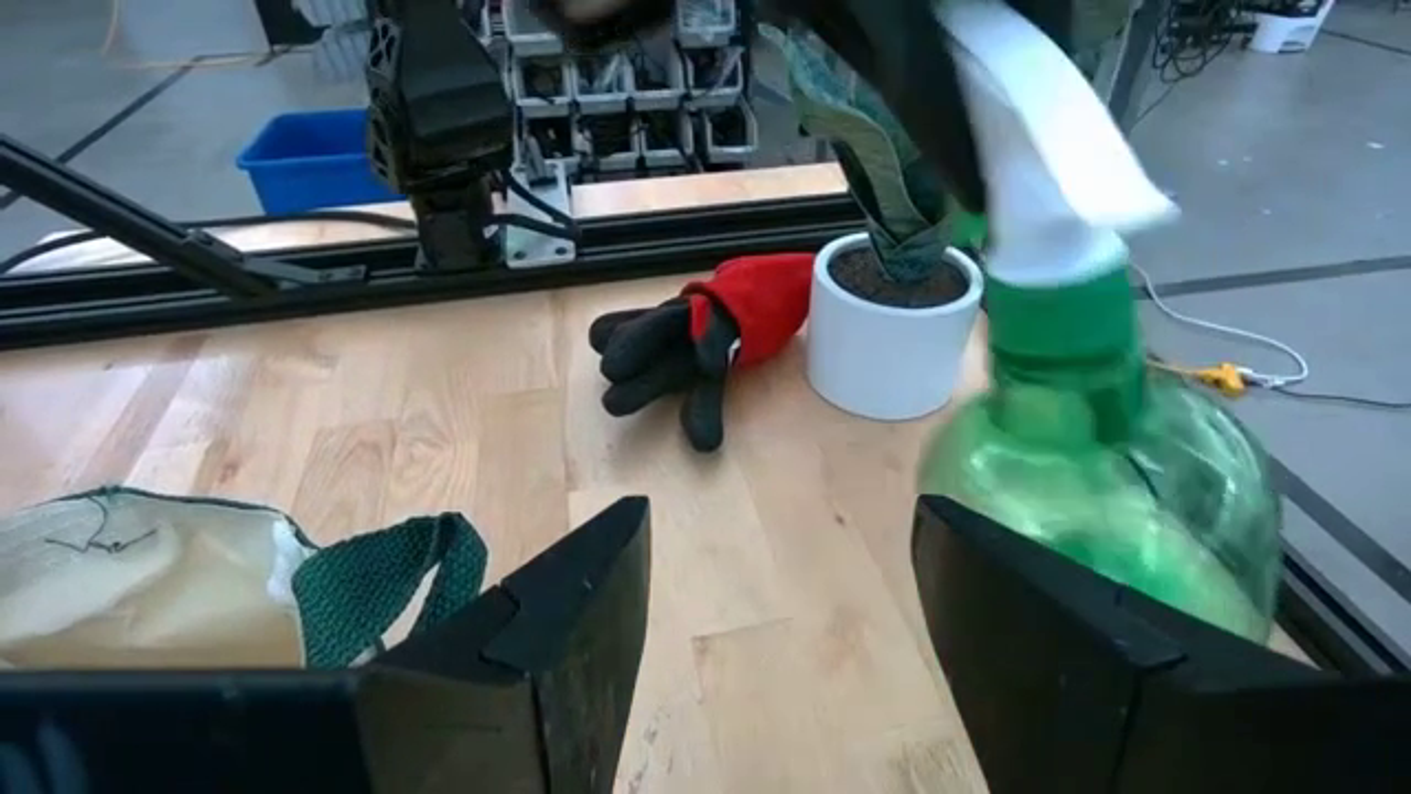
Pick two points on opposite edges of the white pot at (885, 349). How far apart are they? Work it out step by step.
Actual size ≈ 8.6 cm
Edges: (810, 316), (964, 343)
Size in the image = √((964 - 810)² + (343 - 316)²) = 156 px
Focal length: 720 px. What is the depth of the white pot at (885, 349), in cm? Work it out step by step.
Depth = focal length × actual size / size in the image = 720 × 8.6 / 156 = 39.7 cm
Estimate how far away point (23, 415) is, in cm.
42.6
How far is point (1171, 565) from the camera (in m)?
0.156
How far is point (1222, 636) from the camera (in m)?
0.063
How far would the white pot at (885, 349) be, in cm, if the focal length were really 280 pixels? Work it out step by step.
Depth = focal length × actual size / size in the image = 280 × 8.6 / 156 = 15.4 cm
